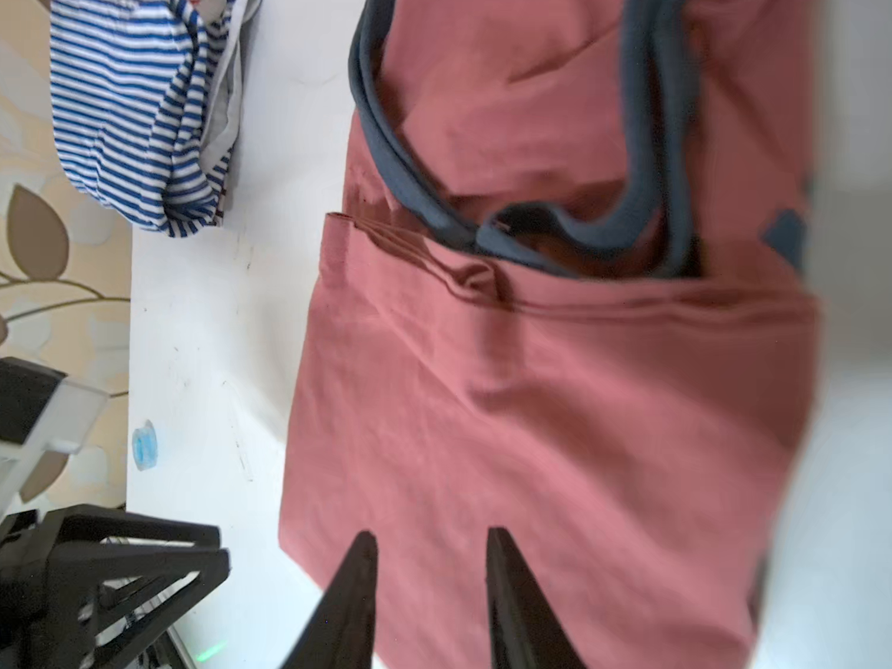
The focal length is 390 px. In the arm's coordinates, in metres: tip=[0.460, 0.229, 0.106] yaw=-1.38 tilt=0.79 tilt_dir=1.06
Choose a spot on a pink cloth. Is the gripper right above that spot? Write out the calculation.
Pink cloth: at (584, 413)
Spot straight below the gripper: (534, 471)
Error right in the image ≈ 0.020 m
Error up in the image ≈ 0.024 m
Image right, in the arm's axes = (cos(yaw), sin(yaw)) = (cos(-1.38), sin(-1.38)) = (0.190, -0.982)
Image up, in the arm's axes = (-sin(yaw), cos(yaw)) = (0.982, 0.190)
Move = error right · image right + error up · image up = 0.020 · (0.190, -0.982) + 0.024 · (0.982, 0.190) = (0.027, -0.015) m
Target = tip + move = (0.460, 0.229) + (0.027, -0.015) = (0.487, 0.214) m
Distance to move = √(0.027² + (-0.015)²) = 0.031 m
Lined up (within 0.02 m)? 0.031 ≥ 0.02, so no
